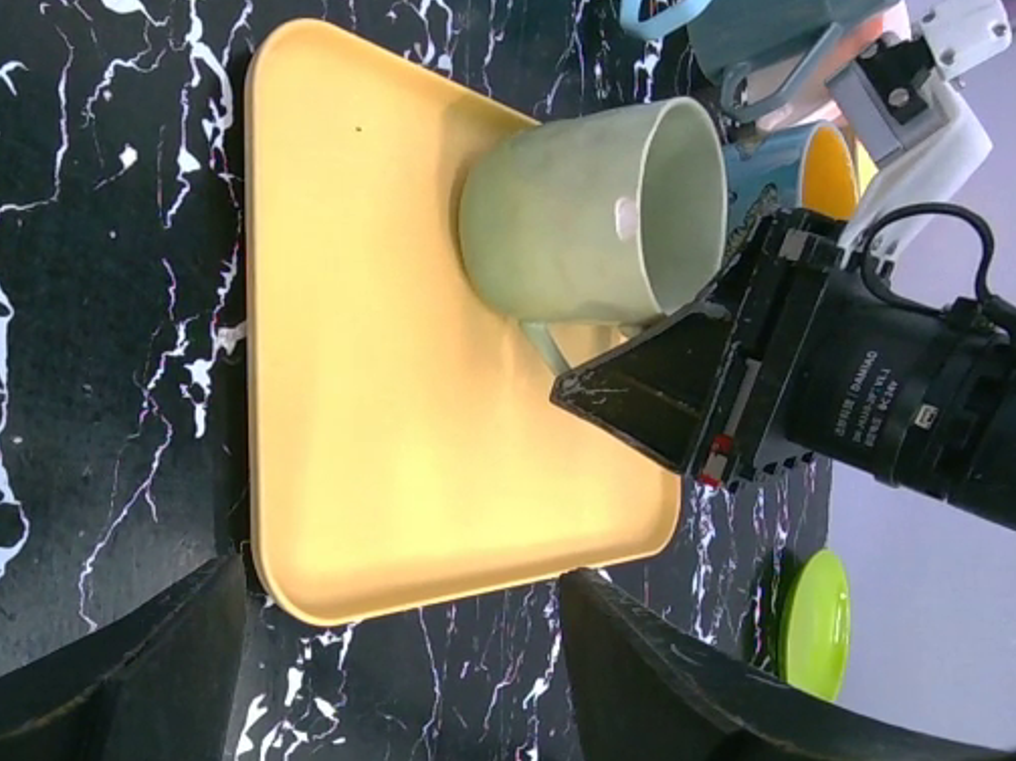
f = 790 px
[request] If a portrait-mode effect kept the foreground crisp and blurred the background, which of the mug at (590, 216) or the handle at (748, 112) would end up blurrier?
[reply] the handle
[request] Were the two exactly the same model, which would appear tinier in this gripper's view, the mug or the handle?
[reply] the handle
[request] Is the handle closest to the left or right edge of the photo?
[reply] right
[request] If the camera swivels sideways, in which direction, left or right, does the handle get centred before it is lost?
[reply] right
